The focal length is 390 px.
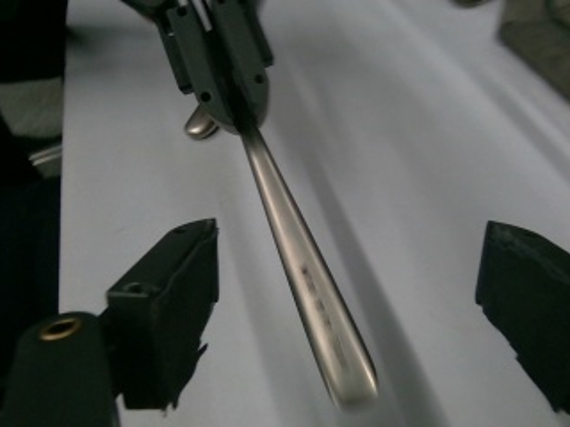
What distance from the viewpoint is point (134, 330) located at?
0.221 ft

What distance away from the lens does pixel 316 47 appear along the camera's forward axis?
0.25 meters

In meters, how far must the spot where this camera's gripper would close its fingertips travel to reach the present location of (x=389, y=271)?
0.06

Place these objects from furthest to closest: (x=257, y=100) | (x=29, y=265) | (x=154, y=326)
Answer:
(x=29, y=265), (x=257, y=100), (x=154, y=326)

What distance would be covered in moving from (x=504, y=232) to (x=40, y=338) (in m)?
0.09

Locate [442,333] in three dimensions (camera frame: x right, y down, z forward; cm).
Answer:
(5.9, 4.5, 14.0)

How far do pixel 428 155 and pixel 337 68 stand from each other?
0.279 feet

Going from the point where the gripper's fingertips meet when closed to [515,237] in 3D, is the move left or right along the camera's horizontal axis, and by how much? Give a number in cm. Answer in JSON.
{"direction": "right", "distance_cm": 3.3}

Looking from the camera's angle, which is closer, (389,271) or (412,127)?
(389,271)

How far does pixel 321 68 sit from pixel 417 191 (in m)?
0.11

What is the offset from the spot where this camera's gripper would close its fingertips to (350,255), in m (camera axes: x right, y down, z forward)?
(0.012, 0.011, 0.054)

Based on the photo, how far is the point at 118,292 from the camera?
0.07 metres

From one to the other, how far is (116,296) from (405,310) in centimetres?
11.3

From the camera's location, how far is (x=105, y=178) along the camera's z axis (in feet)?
0.72

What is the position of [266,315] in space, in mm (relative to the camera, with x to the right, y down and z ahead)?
(-7, 42, 159)

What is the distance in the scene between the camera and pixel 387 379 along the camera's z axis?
13.6 centimetres

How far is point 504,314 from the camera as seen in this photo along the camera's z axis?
0.08 m

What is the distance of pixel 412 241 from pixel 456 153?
0.05 meters

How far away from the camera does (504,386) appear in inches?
4.99

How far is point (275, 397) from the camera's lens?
14.1 centimetres

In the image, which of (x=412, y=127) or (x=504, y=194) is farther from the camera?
(x=412, y=127)

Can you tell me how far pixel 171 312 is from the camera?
7.3cm

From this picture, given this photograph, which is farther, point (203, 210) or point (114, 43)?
point (114, 43)

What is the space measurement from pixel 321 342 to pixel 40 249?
26.4cm

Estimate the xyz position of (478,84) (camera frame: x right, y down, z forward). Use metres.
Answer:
(0.104, -0.070, 0.201)

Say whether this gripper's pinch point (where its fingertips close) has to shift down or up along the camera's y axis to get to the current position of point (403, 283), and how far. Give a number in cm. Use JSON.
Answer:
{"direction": "down", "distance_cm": 2.2}

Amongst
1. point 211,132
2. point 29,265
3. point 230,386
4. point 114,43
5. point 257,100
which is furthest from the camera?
point 114,43
